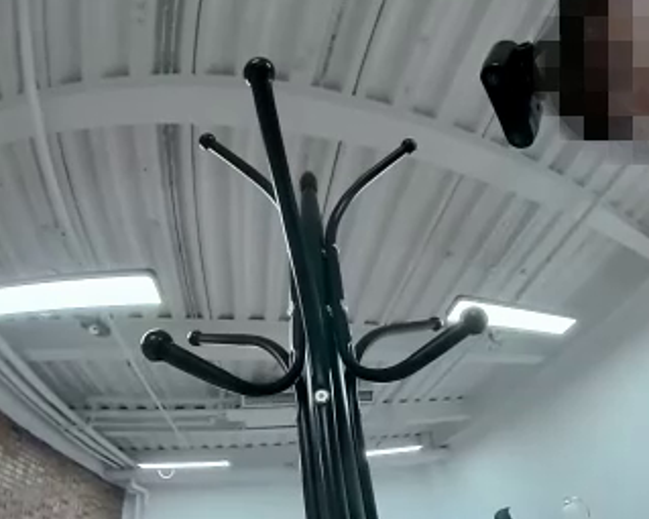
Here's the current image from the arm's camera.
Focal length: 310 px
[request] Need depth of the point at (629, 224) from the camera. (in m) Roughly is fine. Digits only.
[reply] 1.60
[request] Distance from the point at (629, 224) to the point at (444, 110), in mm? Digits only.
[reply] 1494
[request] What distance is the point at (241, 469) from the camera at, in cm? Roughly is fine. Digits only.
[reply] 372
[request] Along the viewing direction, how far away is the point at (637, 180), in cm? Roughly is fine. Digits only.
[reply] 162
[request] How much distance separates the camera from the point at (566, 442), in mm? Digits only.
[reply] 1918
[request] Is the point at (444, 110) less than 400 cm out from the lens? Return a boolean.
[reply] True
